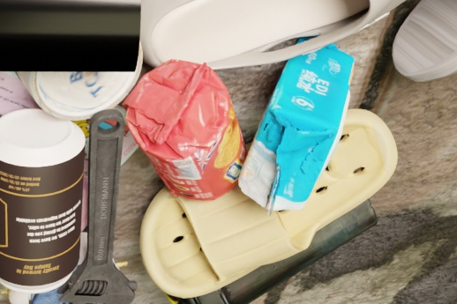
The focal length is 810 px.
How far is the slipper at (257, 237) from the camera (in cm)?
72.7
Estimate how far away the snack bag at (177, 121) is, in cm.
63.6
